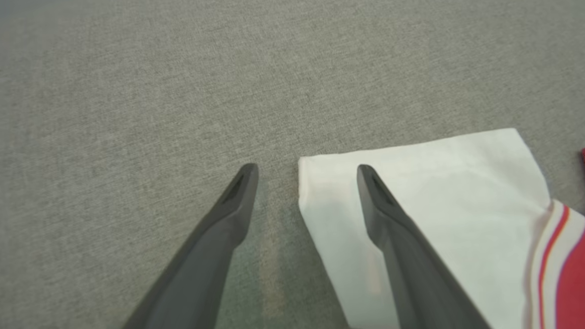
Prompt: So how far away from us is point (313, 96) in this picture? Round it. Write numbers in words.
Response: Fourteen centimetres.

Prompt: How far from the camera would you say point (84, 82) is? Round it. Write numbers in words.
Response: Fourteen centimetres.

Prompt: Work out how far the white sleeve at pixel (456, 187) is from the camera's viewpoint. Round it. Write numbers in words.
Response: Twelve centimetres.

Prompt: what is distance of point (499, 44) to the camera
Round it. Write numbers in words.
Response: Seventeen centimetres.

